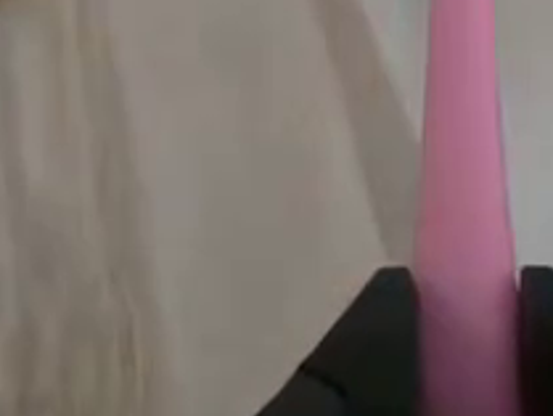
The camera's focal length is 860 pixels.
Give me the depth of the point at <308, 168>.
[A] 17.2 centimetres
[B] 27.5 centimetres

A

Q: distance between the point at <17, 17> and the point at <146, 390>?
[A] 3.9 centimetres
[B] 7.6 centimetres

B

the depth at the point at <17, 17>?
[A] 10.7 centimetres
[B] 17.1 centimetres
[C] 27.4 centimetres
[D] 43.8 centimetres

B

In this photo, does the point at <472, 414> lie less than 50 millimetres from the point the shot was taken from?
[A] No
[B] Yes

A

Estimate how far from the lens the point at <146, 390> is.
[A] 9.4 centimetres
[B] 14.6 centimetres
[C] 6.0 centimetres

B

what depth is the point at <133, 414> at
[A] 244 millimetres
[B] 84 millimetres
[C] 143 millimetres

C

